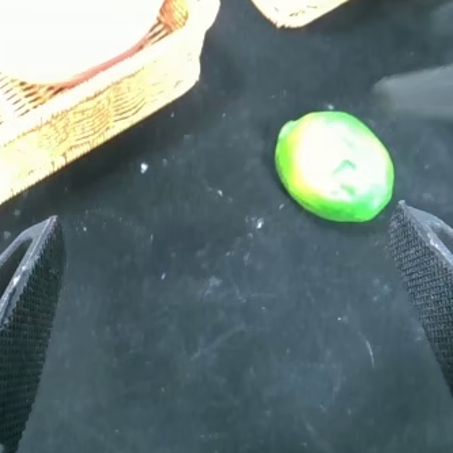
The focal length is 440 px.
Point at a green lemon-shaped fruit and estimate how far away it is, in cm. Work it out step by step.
Position in the image: (333, 166)
Opposite edges: (276, 166), (392, 166)
Apparent size = 392 − 276 = 116 px
Real size ≈ 7.3 cm
Distance from the camera = focal length × real size ÷ apparent size = 440 × 7.3 ÷ 116 = 27.7 cm
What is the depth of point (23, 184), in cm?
28.9
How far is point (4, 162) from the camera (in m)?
0.256
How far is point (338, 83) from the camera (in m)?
0.358
